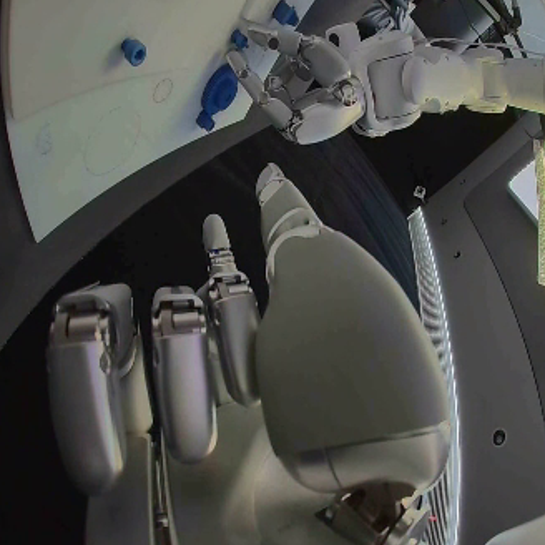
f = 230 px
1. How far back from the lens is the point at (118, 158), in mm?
191 millimeters
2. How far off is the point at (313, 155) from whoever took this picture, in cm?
145.6 centimeters
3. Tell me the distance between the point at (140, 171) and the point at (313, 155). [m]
1.390 meters
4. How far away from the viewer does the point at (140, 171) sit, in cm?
25.9 centimeters
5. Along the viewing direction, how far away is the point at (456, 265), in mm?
1882 millimeters
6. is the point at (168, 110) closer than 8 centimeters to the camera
no
